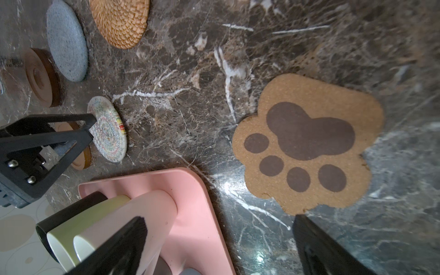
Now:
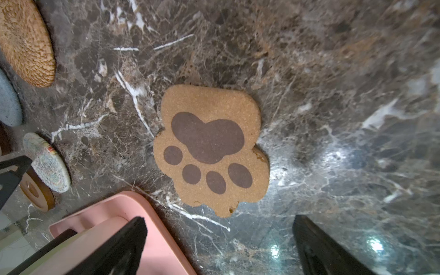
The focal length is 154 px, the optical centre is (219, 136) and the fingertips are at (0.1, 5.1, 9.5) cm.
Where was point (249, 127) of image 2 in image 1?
[365, 132]
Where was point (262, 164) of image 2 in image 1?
[365, 172]
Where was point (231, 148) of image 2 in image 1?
[333, 148]
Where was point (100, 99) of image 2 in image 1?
[185, 72]
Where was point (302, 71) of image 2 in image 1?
out of view
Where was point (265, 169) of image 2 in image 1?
[367, 177]
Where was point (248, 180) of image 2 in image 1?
[340, 185]
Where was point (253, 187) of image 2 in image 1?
[343, 192]
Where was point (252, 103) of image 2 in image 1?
[380, 108]
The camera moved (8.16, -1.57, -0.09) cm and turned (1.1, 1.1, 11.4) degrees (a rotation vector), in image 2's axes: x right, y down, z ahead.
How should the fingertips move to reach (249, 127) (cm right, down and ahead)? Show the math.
Same point in image 1: (365, 132)
Lens distortion: small
Without the rotation = (365, 132) rotated by (-1.1, -1.1, -11.4) degrees = (356, 107)
Parallax in x = 356 - 249 = 107 px
Pixels from centre = 356 - 219 = 137 px
Depth = (focal length * move right - pixels from centre * move ahead) / parallax = (154 * 8.16 - 137 * (-0.09)) / 107 = (1256.64 - (-12.33)) / 107 = 1268.97 / 107 = 11.9 cm
Right of the camera = (x - centre x) * depth / focal length = (249 - 219) * 11.9 / 154 = 2.3 cm
Down from the camera = (y - centre y) * depth / focal length = (127 - 136) * 11.9 / 154 = -0.7 cm
From the fingertips = (right, down, depth) - fingertips = (2.3, -0.7, 11.9) - (0.1, 5.1, 9.5) = (2.2, -5.8, 2.4) cm
Is that point where the fingertips would close? no
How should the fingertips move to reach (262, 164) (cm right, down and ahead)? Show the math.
Same point in image 1: (365, 172)
Lens distortion: small
Without the rotation = (365, 172) rotated by (-1.1, -1.1, -11.4) degrees = (364, 146)
Parallax in x = 364 - 262 = 102 px
Pixels from centre = 364 - 219 = 145 px
Depth = (focal length * move right - pixels from centre * move ahead) / parallax = (154 * 8.16 - 145 * (-0.09)) / 102 = (1256.64 - (-13.05)) / 102 = 1269.69 / 102 = 12.4 cm
Right of the camera ≈ 3.5 cm
Down from the camera ≈ 2.1 cm
From the fingertips = (right, down, depth) - fingertips = (3.5, 2.1, 12.4) - (0.1, 5.1, 9.5) = (3.4, -3.0, 2.9) cm
Is that point where the fingertips would close? no
